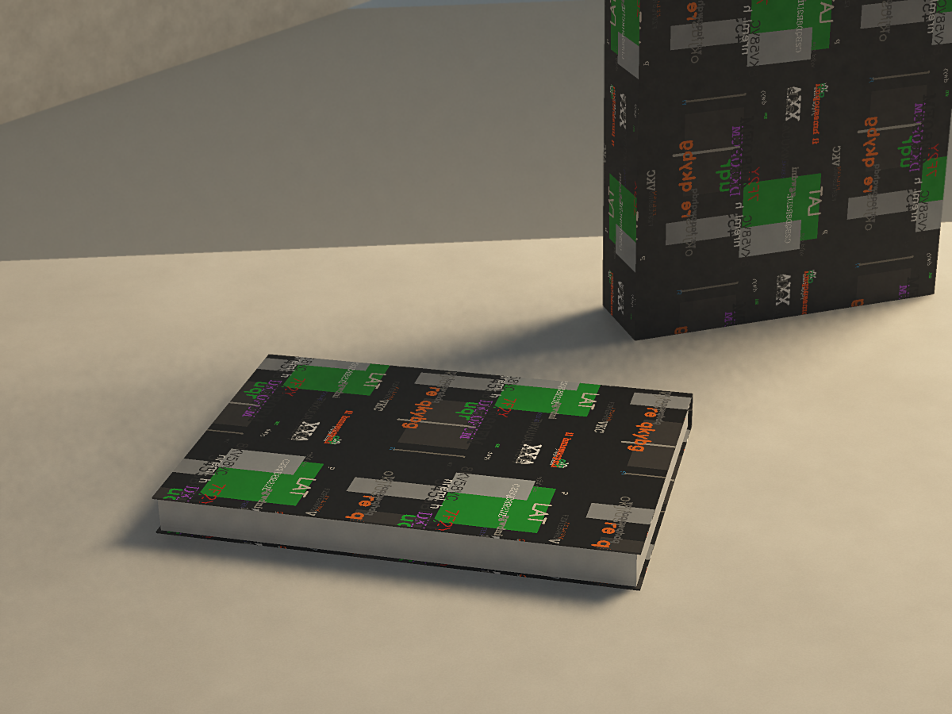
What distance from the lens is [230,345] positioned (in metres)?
1.06

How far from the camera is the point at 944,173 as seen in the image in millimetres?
1070

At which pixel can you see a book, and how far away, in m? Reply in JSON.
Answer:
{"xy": [436, 470], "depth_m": 0.884}

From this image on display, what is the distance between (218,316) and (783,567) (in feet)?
1.37

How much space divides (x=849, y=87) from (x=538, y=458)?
0.30m

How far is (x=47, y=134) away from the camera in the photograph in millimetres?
4331

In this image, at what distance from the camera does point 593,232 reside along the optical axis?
3693mm

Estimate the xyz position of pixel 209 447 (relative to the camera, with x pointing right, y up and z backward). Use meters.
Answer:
(-0.134, -0.045, -0.909)

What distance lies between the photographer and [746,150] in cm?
102.5

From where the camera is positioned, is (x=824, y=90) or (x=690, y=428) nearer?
(x=690, y=428)

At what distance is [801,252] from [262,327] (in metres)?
0.32

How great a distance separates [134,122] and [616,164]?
11.502 feet

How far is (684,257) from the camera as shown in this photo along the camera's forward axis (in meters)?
1.04

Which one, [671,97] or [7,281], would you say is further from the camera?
[7,281]

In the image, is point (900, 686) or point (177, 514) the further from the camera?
point (177, 514)

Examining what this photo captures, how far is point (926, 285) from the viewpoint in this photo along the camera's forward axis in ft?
3.61

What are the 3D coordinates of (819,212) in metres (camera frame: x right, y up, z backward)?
(0.199, 0.084, -1.056)

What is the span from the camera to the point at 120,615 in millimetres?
812
